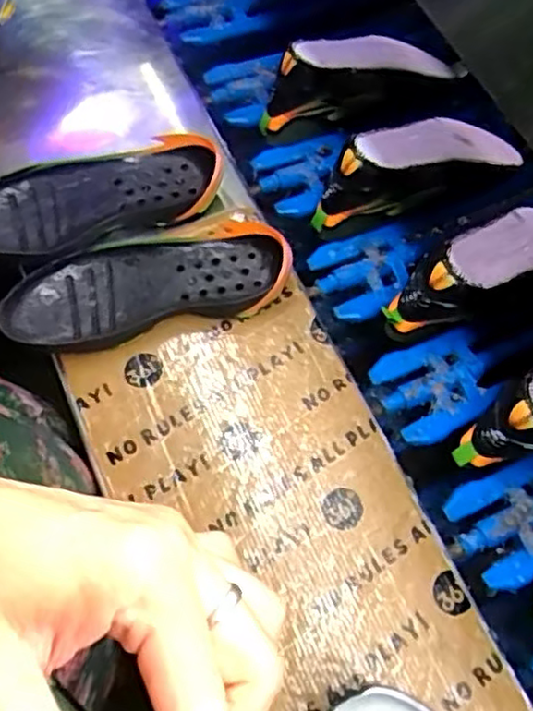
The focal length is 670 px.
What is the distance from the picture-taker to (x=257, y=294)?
61.1 cm

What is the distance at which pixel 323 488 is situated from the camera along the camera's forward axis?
0.57 m

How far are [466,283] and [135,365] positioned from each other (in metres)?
0.31

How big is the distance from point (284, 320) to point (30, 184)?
0.926 ft

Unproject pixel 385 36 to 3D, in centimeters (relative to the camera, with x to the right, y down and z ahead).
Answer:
(14.6, -39.2, 79.0)

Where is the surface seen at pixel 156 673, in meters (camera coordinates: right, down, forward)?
(-0.027, 0.078, 0.170)

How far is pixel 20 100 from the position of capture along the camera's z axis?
749 mm

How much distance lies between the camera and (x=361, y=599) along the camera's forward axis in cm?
53.7

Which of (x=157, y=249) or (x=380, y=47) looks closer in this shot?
(x=157, y=249)

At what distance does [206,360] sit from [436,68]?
484 mm

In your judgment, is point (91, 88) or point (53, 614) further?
point (91, 88)

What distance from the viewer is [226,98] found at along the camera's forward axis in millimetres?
788

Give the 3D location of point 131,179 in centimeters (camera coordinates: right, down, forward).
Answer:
(-13.4, -17.6, 66.3)

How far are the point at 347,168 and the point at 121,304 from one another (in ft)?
0.85

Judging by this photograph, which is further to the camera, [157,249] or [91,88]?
[91,88]

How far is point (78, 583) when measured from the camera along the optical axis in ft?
0.54

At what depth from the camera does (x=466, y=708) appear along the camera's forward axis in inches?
20.11

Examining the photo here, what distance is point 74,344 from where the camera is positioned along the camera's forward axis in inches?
23.01

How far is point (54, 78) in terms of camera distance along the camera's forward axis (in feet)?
2.60

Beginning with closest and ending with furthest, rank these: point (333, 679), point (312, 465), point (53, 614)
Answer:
1. point (53, 614)
2. point (333, 679)
3. point (312, 465)

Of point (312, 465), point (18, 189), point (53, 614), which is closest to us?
point (53, 614)

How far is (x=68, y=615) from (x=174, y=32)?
823 millimetres

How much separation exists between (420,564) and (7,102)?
2.117ft
